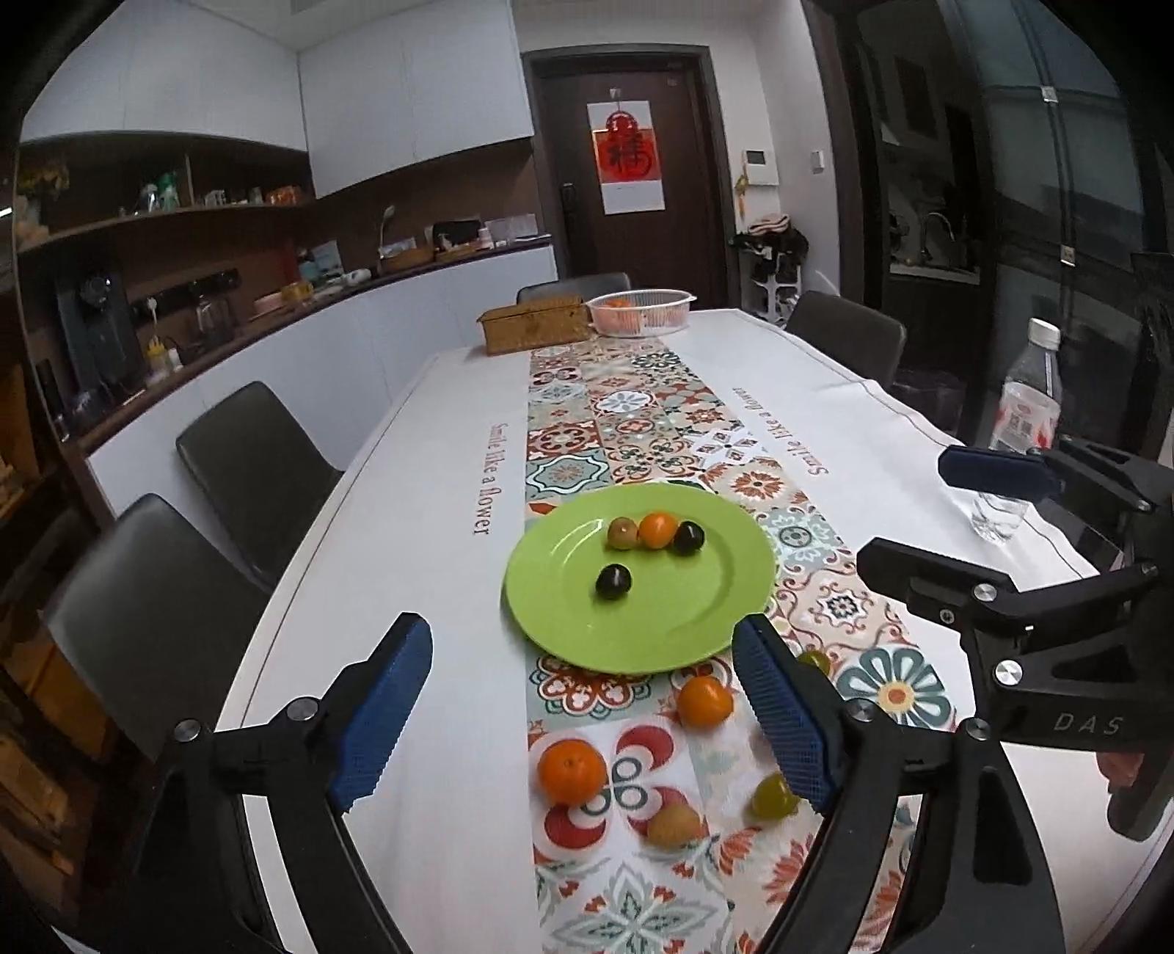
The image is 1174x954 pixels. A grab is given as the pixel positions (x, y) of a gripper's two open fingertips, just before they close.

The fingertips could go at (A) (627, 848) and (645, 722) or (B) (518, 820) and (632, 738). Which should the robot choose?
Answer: B

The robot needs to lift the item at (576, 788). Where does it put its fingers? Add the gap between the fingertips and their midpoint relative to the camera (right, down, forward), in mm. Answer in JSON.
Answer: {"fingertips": [[528, 798], [623, 759]], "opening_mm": 60, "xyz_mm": [-3, 162, 224]}

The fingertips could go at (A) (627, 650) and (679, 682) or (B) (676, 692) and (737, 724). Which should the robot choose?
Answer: B

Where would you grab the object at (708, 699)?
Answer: [[660, 707], [748, 714]]

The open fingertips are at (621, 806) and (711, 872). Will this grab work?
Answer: Yes

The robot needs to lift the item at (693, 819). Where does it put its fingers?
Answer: [[629, 826], [718, 831]]

